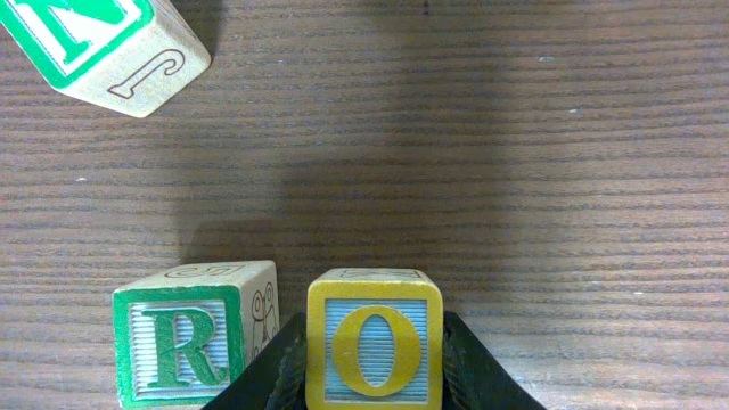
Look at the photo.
Question: Depth order question: does the surface at x=468, y=154 come after the surface at x=346, y=339 going away from the camera? True or false?
Answer: True

Question: Depth order question: does the surface at x=185, y=329 come after the surface at x=646, y=263 going away from the camera? True or false?
Answer: False

Question: Depth order question: does the surface at x=493, y=22 come after the surface at x=328, y=338 going away from the camera? True or false?
Answer: True

